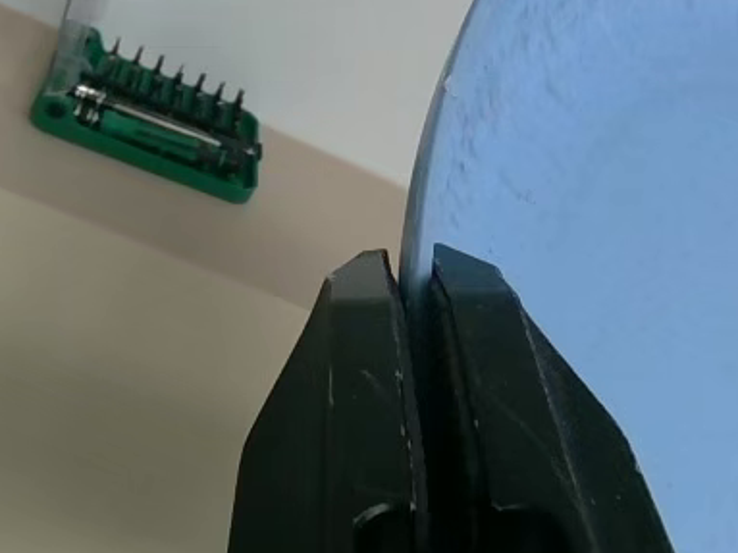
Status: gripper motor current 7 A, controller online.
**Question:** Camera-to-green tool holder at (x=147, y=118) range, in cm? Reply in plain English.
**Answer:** I'd say 48.9 cm.

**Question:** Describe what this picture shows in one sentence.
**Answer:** Dark gripper fingers are at the edge of a large, round, light blue object, with a green case of screwdriver bits on the pale surface behind.

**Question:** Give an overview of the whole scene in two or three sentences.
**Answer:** A dark gripper reaches up from the bottom of the view, with its two fingers on either side of the rim of a big light blue object that fills the right side. At the upper left, a green case holding a row of small bits and a driver lies on a surface with white, tan and beige areas.

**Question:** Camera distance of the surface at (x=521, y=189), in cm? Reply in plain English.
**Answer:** Estimated at 12.6 cm.

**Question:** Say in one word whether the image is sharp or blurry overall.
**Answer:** Blurry

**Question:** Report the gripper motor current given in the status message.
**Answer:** 7 A

